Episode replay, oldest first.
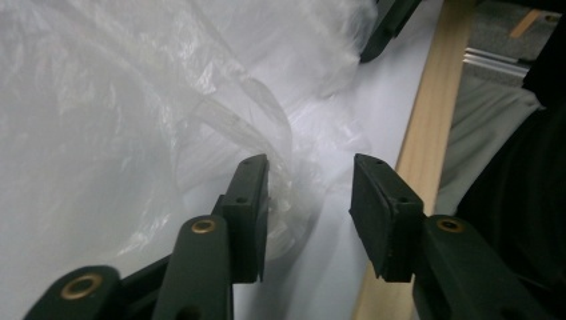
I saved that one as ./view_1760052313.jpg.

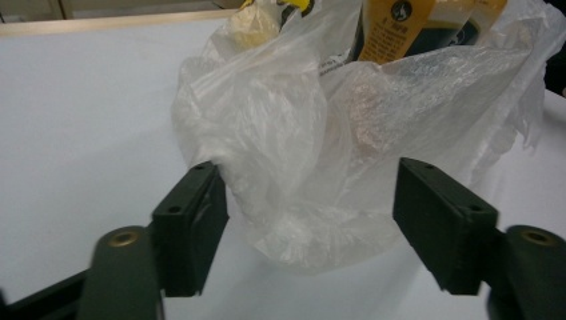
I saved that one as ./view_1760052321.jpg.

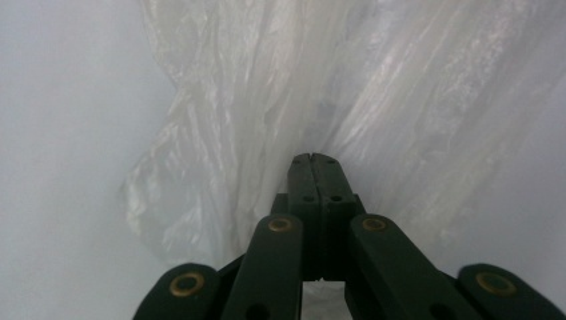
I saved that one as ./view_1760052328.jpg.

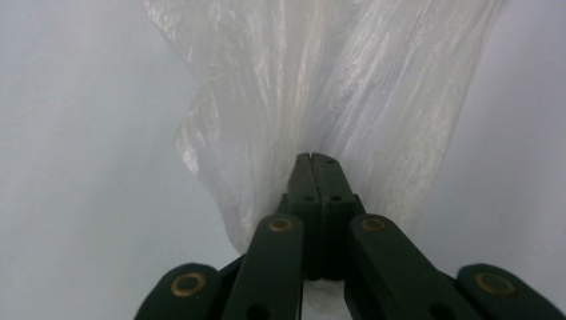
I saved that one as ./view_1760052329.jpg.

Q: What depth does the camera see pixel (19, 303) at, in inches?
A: 5.1 inches
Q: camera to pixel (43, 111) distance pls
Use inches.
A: 5.3 inches
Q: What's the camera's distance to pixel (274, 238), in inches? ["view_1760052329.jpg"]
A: 2.7 inches
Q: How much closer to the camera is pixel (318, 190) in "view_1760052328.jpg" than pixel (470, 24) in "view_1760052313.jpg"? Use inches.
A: 4.8 inches
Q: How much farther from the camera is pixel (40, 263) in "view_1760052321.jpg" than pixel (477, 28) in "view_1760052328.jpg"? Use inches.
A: 1.7 inches
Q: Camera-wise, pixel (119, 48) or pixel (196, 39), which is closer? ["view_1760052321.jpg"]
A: pixel (119, 48)
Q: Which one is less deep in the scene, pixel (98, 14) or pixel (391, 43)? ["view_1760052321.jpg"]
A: pixel (391, 43)
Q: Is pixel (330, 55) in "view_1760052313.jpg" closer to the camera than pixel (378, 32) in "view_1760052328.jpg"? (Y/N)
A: N
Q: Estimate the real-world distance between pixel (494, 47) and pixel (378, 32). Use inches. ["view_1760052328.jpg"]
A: 1.4 inches
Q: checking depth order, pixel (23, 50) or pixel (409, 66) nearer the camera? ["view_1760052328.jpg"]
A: pixel (409, 66)
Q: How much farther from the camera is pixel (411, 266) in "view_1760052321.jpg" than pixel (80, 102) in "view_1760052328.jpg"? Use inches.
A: 1.8 inches
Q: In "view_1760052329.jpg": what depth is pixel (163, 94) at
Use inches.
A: 5.1 inches
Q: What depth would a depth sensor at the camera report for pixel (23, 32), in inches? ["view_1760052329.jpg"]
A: 5.5 inches
